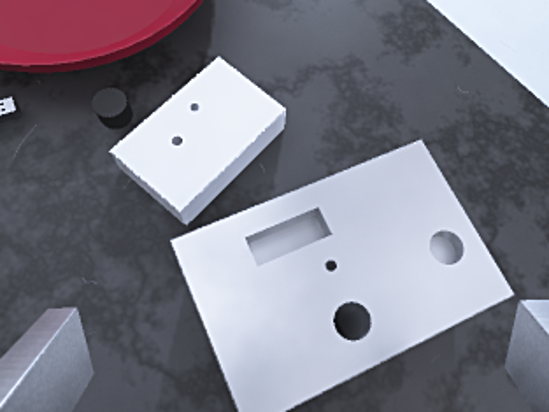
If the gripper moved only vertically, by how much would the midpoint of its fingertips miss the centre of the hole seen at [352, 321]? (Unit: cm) 2.5
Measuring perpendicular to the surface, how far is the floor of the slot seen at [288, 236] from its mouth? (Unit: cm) 0.9
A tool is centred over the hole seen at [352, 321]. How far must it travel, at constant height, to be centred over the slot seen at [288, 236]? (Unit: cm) 3.8
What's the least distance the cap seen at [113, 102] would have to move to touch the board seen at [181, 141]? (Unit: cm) 1.5
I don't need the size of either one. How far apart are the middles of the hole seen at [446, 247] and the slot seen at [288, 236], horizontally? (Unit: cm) 5.9
